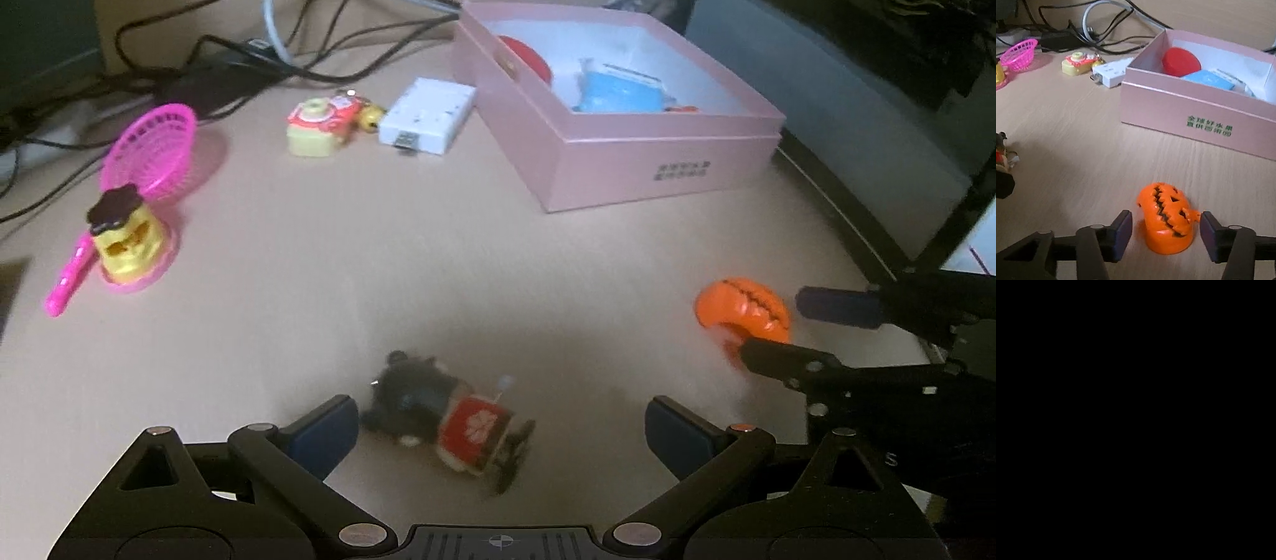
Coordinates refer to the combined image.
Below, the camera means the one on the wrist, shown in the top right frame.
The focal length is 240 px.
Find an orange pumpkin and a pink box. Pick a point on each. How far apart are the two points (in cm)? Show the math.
Orange pumpkin: at (1167, 222), depth ≈ 16.1 cm
Pink box: at (1213, 122), depth ≈ 24.3 cm
Difference in the image plane ≈ 9.5 cm
Depth difference = 24.3 - 16.1 = 8.2 cm
Total distance = √(difference in the image plane² + depth difference²) = √(9.5² + 8.2²) = 12.5 cm
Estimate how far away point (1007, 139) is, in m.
0.229
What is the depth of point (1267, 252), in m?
0.083
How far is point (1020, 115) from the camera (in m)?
0.261
